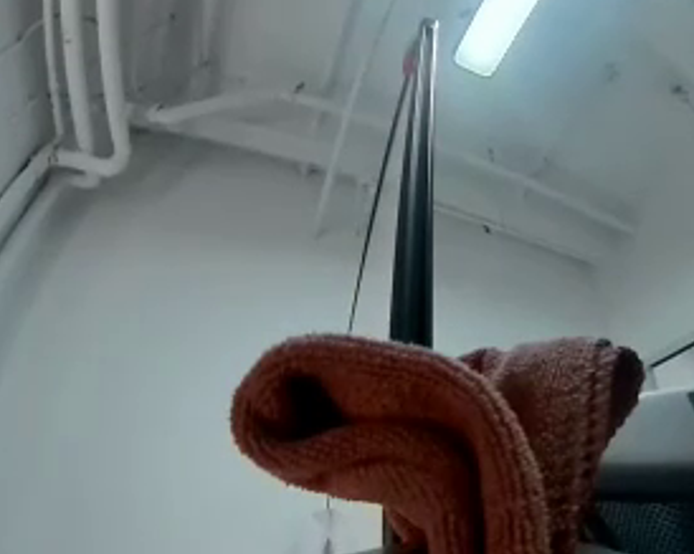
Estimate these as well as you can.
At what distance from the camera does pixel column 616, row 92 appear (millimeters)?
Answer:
about 1902 millimeters
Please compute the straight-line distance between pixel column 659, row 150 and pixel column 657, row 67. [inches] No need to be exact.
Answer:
about 24 inches
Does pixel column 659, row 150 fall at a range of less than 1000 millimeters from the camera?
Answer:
nope
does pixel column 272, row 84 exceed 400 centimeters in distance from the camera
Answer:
nope
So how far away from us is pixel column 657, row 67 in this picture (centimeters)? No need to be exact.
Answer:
about 170 centimeters
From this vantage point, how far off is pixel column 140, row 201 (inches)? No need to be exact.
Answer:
about 89 inches
